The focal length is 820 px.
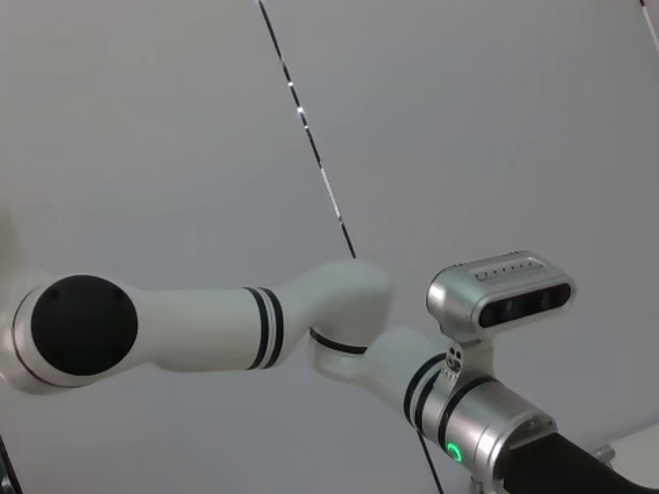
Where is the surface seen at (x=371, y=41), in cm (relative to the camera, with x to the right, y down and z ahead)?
(4.6, -22.8, 91.3)

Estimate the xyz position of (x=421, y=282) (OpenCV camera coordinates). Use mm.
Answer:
(104, 40, 924)

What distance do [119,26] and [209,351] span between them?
50.9 centimetres

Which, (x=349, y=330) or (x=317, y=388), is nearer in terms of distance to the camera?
(x=349, y=330)

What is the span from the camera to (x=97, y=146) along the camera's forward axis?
89.7cm

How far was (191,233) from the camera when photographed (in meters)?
0.904

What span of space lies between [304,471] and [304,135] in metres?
0.373

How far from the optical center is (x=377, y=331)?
1.943 ft

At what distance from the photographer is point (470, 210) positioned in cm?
92.1

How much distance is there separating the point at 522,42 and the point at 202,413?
1.776 ft

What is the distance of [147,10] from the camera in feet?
2.956

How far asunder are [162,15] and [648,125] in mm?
551

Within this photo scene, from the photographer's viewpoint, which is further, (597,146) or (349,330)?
(597,146)

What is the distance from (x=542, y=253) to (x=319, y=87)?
0.312 m

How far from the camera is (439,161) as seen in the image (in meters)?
0.919

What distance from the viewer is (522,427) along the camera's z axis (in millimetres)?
493

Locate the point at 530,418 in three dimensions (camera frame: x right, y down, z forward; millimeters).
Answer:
(122, 104, 496)

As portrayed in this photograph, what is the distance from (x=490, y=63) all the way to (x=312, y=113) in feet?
0.680

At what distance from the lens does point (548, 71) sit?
91.8cm

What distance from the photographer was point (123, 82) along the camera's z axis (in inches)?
35.39

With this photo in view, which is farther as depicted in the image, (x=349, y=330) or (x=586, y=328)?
(x=586, y=328)
